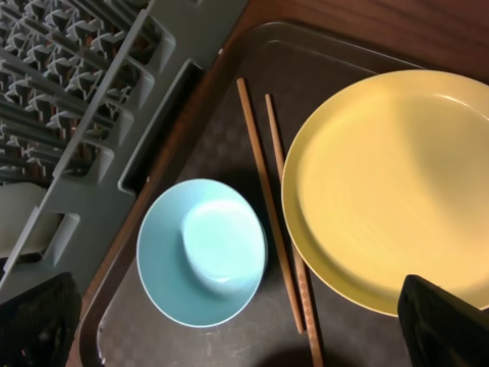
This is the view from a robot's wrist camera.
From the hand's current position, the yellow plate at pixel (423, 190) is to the right.
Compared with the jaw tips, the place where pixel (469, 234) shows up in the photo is higher.
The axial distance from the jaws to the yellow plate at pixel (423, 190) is 16.3 centimetres.
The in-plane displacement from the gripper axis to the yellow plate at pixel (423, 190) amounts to 14.8 centimetres to the right and 4.3 centimetres down.
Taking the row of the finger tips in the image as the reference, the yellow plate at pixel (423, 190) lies above it.
